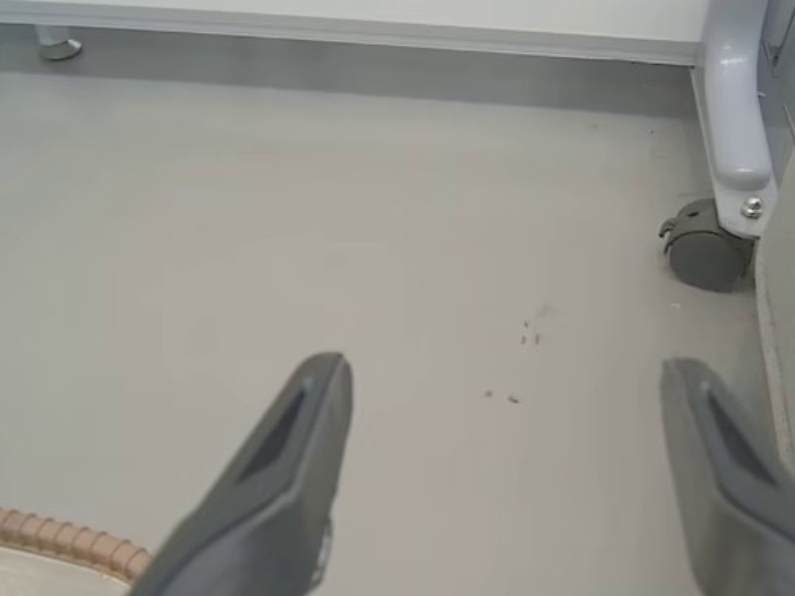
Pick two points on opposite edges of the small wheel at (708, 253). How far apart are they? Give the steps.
Real size ≈ 6.2 cm
Endpoints: (674, 218), (738, 284)
Size in pixels = sqrt((738 - 674)^2 + (284 - 218)^2) = 92 px
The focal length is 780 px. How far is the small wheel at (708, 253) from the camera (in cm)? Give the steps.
Depth = focal length * real size / size in pixels = 780 * 6.2 / 92 = 52.6 cm
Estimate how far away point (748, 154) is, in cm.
51.8
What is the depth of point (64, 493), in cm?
43.1
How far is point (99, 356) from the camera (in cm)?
49.3
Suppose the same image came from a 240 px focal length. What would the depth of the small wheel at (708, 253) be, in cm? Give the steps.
Depth = focal length * real size / size in pixels = 240 * 6.2 / 92 = 16.2 cm
